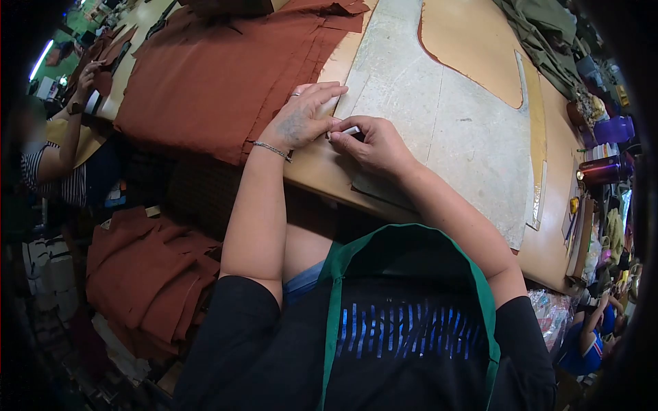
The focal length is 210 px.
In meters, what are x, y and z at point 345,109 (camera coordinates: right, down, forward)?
(0.027, -0.149, 0.288)

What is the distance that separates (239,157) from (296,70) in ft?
0.551

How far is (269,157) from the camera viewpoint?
0.790ft

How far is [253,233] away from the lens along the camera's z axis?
9.61 inches

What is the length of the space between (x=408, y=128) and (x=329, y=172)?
0.454 ft

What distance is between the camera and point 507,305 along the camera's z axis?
6.23 inches

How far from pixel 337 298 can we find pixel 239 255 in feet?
0.441

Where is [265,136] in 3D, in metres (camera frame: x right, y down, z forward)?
(-0.076, -0.090, 0.242)

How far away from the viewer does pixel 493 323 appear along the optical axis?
138 millimetres

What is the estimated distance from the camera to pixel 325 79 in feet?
0.956

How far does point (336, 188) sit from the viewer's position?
0.961 feet

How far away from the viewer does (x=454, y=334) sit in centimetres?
14.4

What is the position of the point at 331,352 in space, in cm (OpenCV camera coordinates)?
(0.3, 10.9, 13.4)

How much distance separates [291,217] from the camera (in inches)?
66.11

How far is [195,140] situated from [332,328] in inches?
13.23

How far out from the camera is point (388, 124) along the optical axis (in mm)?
225
